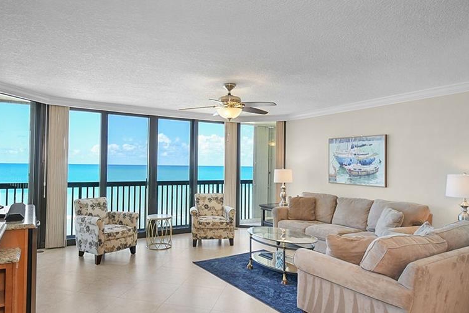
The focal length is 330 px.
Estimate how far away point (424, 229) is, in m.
2.997
